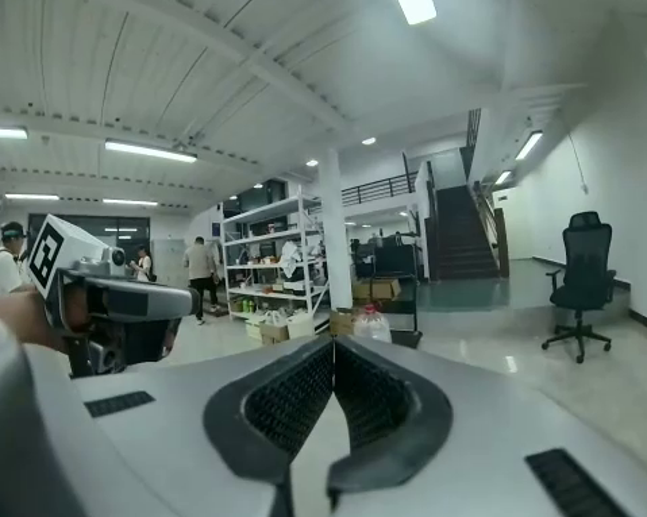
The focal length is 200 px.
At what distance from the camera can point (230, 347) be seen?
2573 mm

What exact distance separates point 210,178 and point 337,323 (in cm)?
394.4

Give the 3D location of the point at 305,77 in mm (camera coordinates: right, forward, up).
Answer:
(-204, 1600, 1807)

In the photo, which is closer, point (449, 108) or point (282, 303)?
point (449, 108)

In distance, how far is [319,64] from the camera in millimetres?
1430

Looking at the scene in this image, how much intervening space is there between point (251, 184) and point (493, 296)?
15.216 feet

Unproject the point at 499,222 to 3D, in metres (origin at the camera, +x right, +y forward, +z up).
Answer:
(3.216, 2.964, 0.604)

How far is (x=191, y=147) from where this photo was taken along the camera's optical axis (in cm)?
253.4

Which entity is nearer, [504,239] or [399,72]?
[399,72]

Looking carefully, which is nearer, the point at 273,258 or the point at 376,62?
the point at 376,62

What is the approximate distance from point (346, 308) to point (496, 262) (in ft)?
10.528

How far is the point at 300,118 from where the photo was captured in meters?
2.307

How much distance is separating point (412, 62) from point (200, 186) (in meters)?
4.889

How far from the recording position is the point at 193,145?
8.349 ft

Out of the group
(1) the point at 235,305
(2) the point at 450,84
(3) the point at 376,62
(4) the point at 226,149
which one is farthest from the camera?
(1) the point at 235,305

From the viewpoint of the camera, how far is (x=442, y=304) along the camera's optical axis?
2.399 m

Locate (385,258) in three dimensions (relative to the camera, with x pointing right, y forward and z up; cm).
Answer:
(123.9, 397.0, -1.3)

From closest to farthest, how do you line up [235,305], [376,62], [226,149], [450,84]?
[376,62] → [450,84] → [226,149] → [235,305]

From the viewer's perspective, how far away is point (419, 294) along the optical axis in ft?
9.993

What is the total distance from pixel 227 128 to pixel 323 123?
1.325m

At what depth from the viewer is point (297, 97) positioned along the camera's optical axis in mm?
1697

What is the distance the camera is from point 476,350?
1.647m

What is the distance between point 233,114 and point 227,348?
298.8 cm
